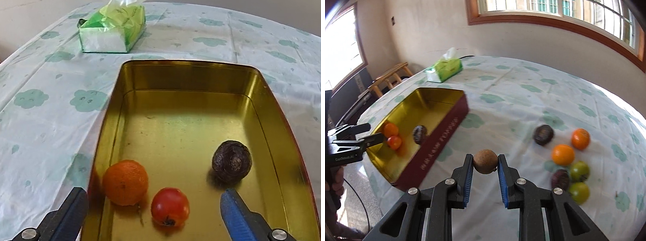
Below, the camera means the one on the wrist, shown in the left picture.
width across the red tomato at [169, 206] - 3.0 cm
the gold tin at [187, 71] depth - 25.8 cm
